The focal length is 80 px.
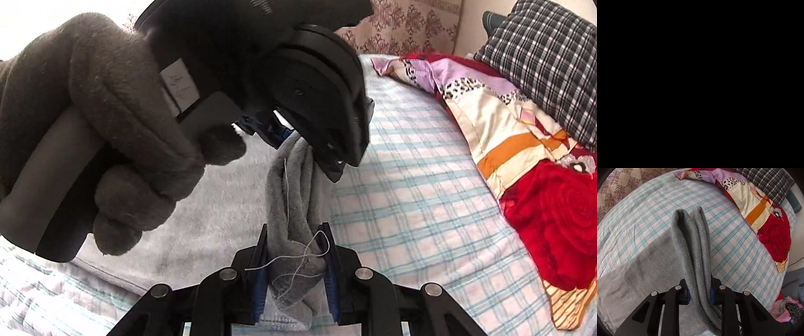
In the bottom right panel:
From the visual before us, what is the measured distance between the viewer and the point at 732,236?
0.701ft

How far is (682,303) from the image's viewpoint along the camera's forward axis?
0.221ft

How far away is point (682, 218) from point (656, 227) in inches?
4.66

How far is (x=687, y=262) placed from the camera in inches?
3.49

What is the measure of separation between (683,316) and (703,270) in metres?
0.139

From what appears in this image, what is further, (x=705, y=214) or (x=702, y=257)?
(x=705, y=214)

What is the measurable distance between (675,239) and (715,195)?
0.910ft

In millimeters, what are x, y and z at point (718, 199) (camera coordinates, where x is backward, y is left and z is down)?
(-244, -69, -200)

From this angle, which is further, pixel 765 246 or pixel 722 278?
pixel 765 246

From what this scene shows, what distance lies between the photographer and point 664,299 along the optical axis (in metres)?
0.064

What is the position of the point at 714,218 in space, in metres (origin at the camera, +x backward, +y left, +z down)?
(-0.218, -0.043, -0.101)

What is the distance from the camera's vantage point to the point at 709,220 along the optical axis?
0.214 metres

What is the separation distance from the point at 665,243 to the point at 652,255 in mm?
39

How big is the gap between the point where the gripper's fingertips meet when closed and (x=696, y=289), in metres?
0.045

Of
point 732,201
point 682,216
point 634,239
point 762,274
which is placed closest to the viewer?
point 682,216

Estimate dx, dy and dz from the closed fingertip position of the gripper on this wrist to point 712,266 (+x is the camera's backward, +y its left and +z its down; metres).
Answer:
(-0.057, -0.032, -0.003)

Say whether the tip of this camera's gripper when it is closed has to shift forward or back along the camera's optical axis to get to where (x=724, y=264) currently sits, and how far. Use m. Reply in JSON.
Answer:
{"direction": "forward", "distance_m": 0.062}

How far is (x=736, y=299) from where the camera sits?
0.207 feet

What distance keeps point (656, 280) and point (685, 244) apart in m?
0.112

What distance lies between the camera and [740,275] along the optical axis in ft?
0.626

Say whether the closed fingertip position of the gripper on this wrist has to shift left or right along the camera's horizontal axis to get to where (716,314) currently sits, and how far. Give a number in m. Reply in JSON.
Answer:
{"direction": "right", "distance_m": 0.024}

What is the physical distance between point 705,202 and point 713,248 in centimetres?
16.3

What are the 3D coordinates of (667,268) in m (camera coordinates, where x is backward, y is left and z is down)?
(-0.154, 0.065, 0.031)

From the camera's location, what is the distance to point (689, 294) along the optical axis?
8.1 centimetres

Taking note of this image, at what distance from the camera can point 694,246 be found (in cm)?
9.6

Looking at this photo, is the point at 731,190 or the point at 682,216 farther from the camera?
the point at 731,190

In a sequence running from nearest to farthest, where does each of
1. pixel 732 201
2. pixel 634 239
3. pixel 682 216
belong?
1. pixel 682 216
2. pixel 634 239
3. pixel 732 201
